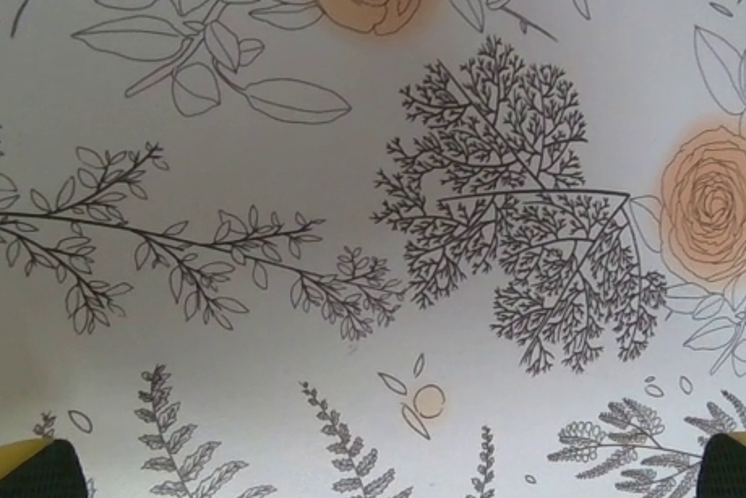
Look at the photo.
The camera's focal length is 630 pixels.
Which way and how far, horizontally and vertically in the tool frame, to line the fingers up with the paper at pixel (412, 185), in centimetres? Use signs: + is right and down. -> (0.5, -2.4)
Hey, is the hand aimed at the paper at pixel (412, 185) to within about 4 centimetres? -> yep
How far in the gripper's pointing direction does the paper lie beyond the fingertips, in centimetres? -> 5.3
